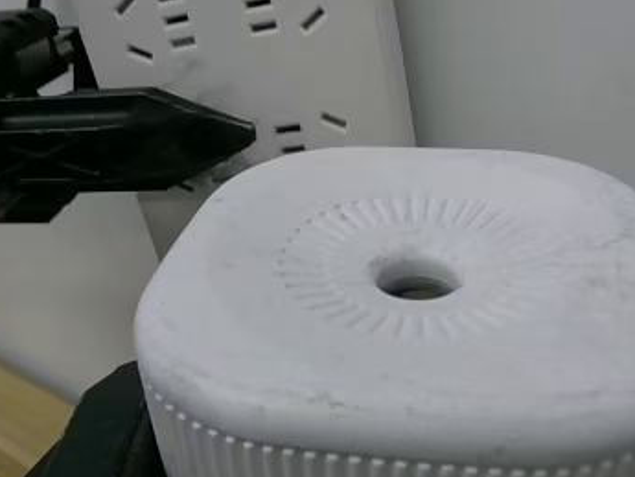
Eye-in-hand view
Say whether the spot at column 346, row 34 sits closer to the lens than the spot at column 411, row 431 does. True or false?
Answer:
false
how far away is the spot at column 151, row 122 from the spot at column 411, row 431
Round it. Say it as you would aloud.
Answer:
sixteen centimetres
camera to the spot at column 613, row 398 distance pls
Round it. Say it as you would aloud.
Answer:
six centimetres
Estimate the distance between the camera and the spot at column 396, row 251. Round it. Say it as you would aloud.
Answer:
eight centimetres
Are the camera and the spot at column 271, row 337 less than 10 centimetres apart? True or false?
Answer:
true
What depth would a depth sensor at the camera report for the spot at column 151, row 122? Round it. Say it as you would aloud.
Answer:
twenty centimetres
